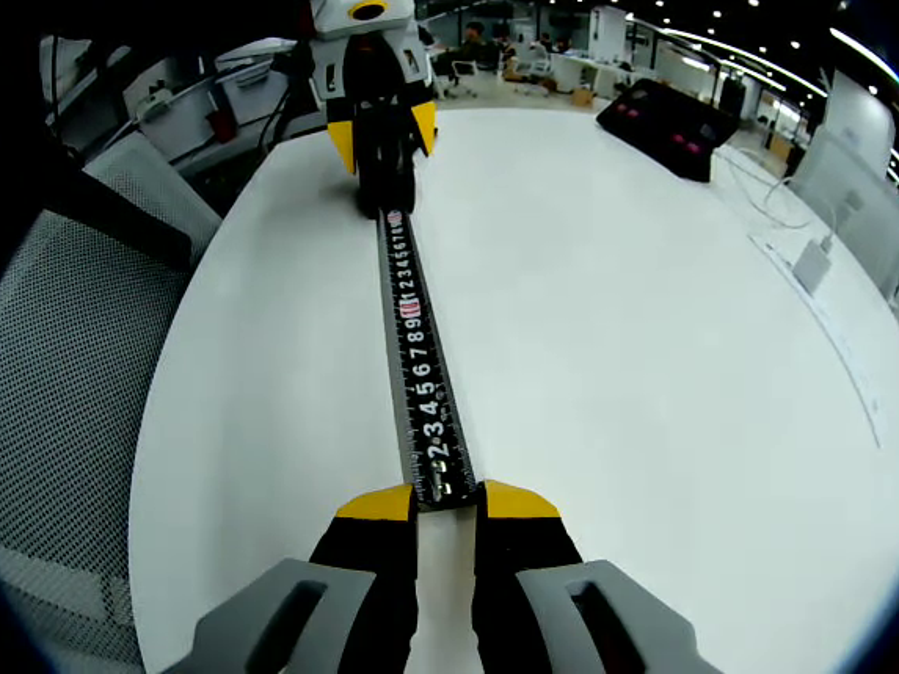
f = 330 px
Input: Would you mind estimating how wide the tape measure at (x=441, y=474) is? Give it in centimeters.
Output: approximately 2.7 centimeters
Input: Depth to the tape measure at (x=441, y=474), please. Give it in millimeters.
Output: approximately 118 millimeters
